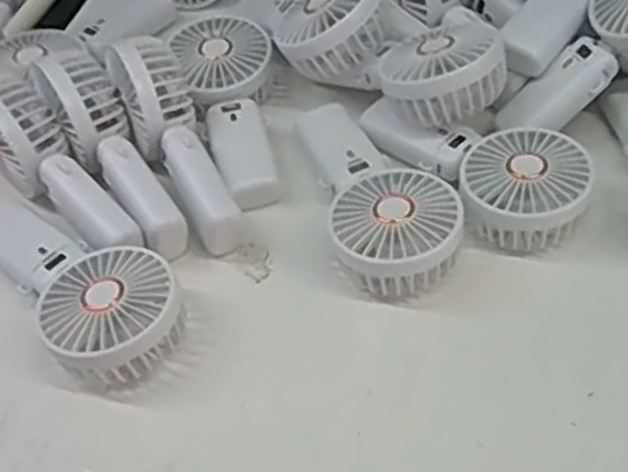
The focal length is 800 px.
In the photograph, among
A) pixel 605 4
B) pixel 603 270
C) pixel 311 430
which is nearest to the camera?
pixel 311 430

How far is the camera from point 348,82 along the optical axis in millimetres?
620

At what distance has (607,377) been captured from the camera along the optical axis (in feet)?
1.538

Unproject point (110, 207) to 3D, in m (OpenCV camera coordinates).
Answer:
(-0.137, -0.019, 0.553)

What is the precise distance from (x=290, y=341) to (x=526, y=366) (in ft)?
0.490

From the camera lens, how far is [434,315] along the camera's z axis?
51.4 centimetres

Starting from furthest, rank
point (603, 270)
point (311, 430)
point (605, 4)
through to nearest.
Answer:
point (605, 4) > point (603, 270) > point (311, 430)

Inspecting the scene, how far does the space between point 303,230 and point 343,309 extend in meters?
0.073

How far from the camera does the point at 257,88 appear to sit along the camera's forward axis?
0.651 m

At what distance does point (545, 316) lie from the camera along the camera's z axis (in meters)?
0.501

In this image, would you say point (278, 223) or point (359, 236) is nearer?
point (359, 236)

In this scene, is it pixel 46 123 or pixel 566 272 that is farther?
pixel 46 123

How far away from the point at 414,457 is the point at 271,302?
149 millimetres

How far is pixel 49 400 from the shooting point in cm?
50.7

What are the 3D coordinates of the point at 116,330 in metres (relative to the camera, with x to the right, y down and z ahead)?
(-0.119, 0.058, 0.490)

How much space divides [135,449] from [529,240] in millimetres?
281

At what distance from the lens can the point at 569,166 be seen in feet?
1.724

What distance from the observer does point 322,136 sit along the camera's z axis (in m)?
0.601

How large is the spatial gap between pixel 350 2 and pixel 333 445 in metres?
0.315

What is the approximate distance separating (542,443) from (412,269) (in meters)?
0.129

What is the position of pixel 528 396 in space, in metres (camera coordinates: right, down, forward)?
(0.128, 0.095, 0.466)

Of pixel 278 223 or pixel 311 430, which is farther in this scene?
pixel 278 223

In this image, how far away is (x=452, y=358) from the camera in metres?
0.491
